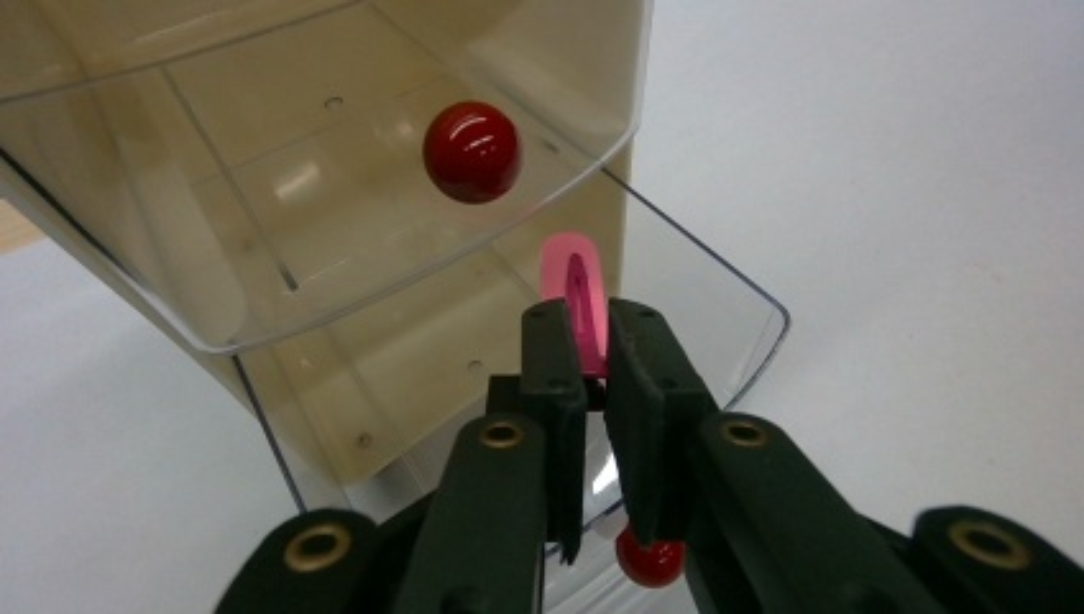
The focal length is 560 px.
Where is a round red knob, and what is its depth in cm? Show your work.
Location: (471, 139)
Opposite edges: (472, 103), (472, 203)
Apparent span = 203 - 103 = 100 px
Real span ≈ 1.7 cm
Distance = focal length × real span / apparent span = 560 × 1.7 / 100 = 9.5 cm
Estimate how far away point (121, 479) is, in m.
0.209
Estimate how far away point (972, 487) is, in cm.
18.9
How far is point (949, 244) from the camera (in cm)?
25.6
